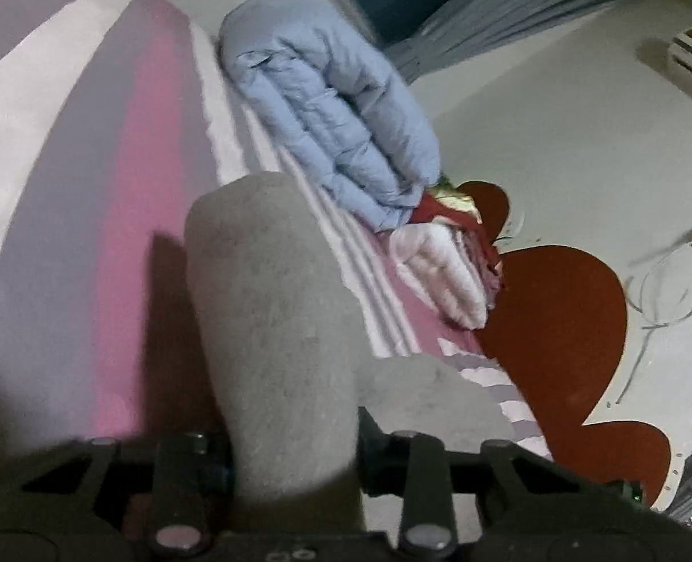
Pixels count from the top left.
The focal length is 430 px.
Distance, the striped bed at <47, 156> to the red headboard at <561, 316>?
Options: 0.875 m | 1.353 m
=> 1.353 m
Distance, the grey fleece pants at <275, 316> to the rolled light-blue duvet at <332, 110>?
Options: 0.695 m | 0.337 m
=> 0.695 m
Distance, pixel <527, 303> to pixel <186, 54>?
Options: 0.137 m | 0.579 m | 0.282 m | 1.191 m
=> 1.191 m
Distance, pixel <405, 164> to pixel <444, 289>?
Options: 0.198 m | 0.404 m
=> 0.404 m
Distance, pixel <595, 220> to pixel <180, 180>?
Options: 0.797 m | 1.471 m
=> 1.471 m
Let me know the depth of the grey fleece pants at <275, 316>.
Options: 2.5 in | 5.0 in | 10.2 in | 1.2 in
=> 5.0 in
